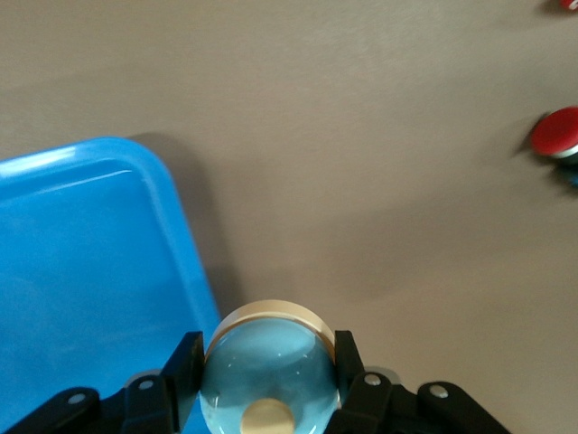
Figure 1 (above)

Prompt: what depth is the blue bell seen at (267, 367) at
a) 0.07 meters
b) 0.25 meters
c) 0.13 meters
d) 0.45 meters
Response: c) 0.13 meters

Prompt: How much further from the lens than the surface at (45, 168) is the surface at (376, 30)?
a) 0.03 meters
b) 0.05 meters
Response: a) 0.03 meters

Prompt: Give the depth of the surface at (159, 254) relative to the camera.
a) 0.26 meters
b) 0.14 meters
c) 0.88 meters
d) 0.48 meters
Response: a) 0.26 meters

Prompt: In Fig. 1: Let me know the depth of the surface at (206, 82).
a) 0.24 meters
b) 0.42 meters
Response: a) 0.24 meters

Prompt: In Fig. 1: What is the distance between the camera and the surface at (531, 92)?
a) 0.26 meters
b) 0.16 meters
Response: a) 0.26 meters

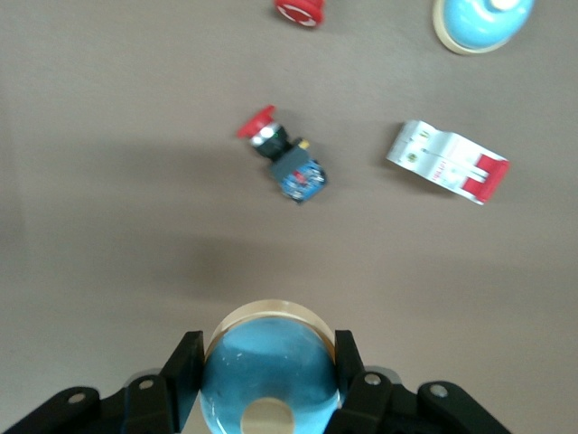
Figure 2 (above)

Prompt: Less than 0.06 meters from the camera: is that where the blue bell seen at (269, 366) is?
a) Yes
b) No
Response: b) No

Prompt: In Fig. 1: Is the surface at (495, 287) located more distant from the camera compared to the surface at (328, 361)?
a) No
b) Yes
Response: b) Yes

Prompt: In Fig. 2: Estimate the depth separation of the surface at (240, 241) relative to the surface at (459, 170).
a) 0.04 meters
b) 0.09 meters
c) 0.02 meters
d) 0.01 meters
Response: b) 0.09 meters

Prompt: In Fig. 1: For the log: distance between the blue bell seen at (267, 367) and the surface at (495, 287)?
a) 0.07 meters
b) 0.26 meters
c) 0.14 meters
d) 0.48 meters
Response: b) 0.26 meters

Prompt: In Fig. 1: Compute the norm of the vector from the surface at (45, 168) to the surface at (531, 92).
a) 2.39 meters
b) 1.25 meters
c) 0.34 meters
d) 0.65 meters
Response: c) 0.34 meters

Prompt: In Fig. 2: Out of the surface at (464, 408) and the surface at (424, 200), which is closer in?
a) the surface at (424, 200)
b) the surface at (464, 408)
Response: b) the surface at (464, 408)

